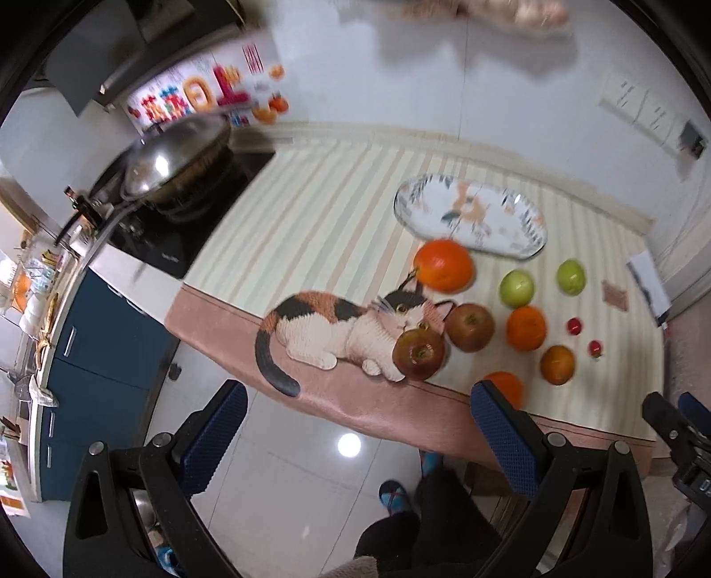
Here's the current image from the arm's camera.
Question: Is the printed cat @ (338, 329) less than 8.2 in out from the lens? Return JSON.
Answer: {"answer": false}

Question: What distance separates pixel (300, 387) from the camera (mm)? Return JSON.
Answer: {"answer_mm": 360}

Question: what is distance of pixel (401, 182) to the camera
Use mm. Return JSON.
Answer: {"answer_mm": 502}

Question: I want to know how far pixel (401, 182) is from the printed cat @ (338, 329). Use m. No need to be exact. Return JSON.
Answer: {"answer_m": 0.32}

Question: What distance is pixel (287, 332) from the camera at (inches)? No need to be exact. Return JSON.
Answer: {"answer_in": 16}

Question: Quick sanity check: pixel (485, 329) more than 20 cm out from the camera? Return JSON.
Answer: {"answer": true}

